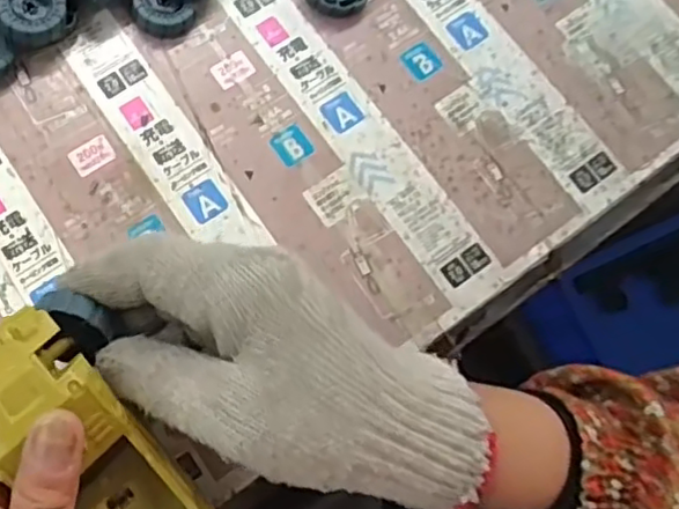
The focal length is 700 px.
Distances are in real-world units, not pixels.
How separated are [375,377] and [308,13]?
23.6 centimetres

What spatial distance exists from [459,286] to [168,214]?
0.161 meters

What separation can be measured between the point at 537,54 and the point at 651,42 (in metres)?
0.068

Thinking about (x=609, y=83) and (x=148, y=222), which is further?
(x=609, y=83)

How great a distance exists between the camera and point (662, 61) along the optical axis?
46.4cm

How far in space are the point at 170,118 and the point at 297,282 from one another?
0.155 metres

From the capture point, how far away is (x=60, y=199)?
1.146ft

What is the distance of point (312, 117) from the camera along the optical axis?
1.316 ft

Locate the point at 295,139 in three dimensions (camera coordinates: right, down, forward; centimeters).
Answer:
(-2.6, -6.5, 39.5)

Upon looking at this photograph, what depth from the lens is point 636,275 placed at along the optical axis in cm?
117.1

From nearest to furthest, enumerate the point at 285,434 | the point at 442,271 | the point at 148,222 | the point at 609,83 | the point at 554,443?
1. the point at 285,434
2. the point at 554,443
3. the point at 148,222
4. the point at 442,271
5. the point at 609,83

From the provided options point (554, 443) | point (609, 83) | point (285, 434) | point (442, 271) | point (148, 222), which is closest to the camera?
point (285, 434)

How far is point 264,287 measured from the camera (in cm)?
26.2

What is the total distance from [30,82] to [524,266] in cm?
28.9

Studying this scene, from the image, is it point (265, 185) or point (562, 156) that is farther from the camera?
point (562, 156)

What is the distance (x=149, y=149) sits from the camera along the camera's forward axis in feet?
1.210

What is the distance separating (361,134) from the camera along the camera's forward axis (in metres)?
0.407

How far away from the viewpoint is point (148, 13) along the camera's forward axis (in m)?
0.369

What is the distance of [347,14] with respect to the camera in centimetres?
41.4

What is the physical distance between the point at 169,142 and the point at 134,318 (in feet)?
0.378

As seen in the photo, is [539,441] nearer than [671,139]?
Yes

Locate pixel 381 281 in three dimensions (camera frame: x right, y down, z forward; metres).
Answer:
(0.018, 0.013, 0.395)

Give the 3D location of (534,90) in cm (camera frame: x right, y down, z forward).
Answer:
(10.6, -9.6, 44.1)
